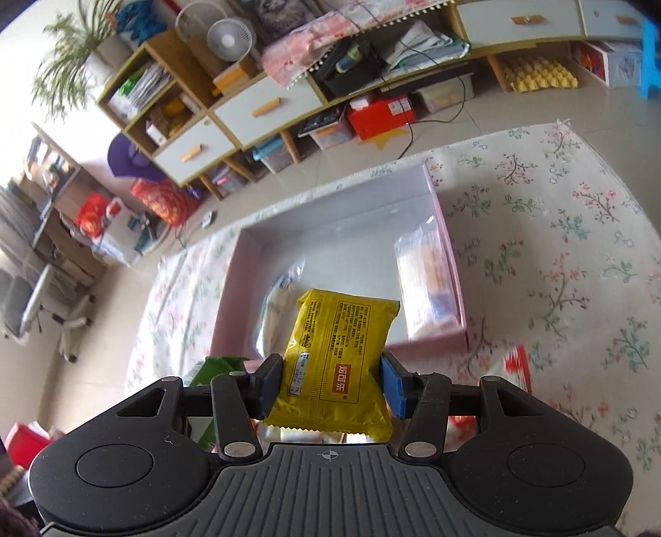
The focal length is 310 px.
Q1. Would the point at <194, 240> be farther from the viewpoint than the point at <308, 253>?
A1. yes

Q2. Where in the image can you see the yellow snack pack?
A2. <337, 363>

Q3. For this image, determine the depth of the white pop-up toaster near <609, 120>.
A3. no white pop-up toaster in view

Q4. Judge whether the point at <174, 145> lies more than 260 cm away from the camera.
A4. no

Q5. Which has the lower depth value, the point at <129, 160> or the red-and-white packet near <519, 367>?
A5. the red-and-white packet near <519, 367>

